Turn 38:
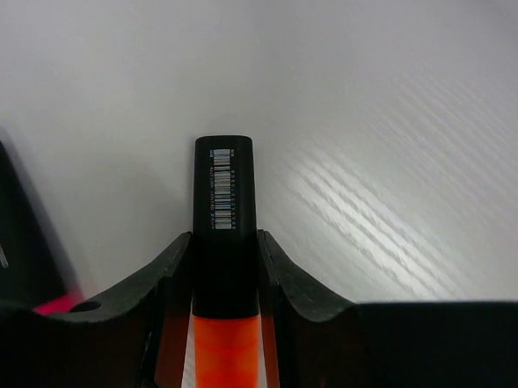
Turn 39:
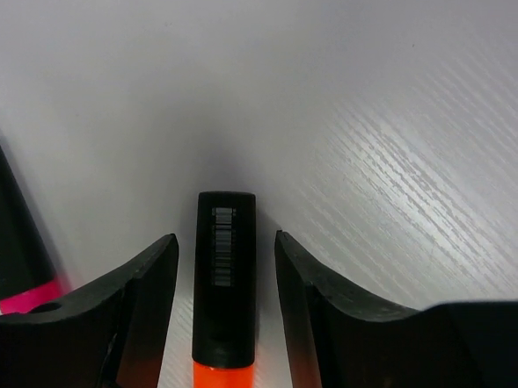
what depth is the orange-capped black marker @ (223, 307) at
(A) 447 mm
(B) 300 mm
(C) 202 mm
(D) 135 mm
(D) 135 mm
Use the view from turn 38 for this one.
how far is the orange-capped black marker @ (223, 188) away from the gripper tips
24 mm
